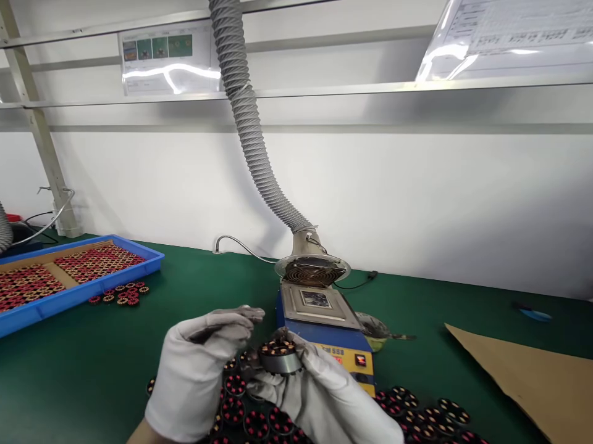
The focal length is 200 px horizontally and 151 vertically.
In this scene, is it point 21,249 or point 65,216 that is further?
point 65,216

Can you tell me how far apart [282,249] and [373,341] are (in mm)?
483

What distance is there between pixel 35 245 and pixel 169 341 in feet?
3.343

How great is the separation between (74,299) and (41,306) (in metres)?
0.062

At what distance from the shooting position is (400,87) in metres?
0.570

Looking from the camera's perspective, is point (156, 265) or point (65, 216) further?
point (65, 216)

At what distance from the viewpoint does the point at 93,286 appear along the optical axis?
37.2 centimetres

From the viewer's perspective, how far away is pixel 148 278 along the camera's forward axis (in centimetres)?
53.4

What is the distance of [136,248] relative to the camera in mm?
625

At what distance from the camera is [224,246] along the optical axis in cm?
83.9

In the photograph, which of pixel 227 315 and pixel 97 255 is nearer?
pixel 227 315

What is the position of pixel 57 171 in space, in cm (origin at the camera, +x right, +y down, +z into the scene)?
(-98.1, -29.3, 55.5)

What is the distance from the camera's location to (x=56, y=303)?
29.4cm

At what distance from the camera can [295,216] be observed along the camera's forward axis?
2.202ft

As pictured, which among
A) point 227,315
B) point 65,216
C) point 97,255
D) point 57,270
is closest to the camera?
point 227,315

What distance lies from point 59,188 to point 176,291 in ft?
2.715

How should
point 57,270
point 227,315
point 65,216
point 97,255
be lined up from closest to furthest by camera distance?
1. point 227,315
2. point 57,270
3. point 97,255
4. point 65,216

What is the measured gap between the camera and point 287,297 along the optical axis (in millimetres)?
466

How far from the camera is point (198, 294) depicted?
0.513 metres

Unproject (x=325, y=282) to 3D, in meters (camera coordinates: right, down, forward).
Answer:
(0.066, 0.207, 0.557)

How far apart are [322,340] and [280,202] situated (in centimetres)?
45.5

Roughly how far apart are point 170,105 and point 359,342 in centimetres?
97.4

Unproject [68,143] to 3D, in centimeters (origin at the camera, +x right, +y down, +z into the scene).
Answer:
(-96.9, -46.6, 59.3)
